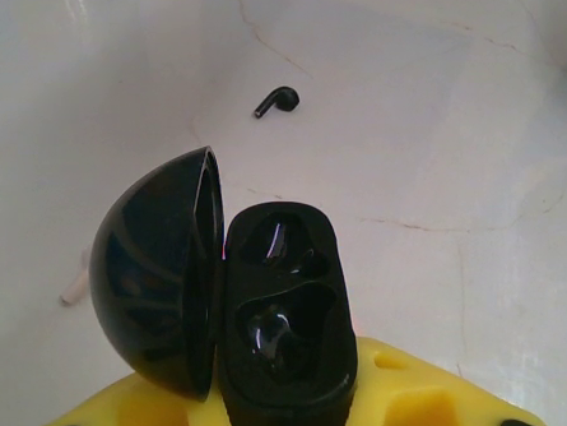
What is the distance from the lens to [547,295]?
25.6 cm

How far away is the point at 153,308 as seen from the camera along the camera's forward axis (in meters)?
0.066

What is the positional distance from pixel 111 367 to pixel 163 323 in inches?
6.33

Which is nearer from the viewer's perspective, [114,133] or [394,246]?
[394,246]

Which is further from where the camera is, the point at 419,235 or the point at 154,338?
the point at 419,235

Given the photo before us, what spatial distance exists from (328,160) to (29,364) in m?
0.187

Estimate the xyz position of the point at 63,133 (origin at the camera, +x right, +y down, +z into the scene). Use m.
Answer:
(-0.130, -0.047, 0.293)

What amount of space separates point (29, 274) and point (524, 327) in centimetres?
23.4

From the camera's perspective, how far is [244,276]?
0.278ft

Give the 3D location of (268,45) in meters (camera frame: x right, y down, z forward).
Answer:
(-0.012, -0.129, 0.379)

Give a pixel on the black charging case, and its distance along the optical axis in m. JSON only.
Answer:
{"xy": [282, 350], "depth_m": 0.078}

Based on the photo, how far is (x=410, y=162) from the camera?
12.20 inches

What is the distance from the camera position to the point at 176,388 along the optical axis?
0.067 metres

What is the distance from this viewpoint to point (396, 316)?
239 mm

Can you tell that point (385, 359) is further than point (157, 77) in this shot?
No

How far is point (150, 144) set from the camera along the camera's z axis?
29.5 cm

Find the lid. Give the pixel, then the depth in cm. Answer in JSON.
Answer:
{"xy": [156, 276], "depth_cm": 6.8}

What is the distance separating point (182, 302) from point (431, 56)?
0.379 m

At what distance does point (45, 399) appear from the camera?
0.197 metres
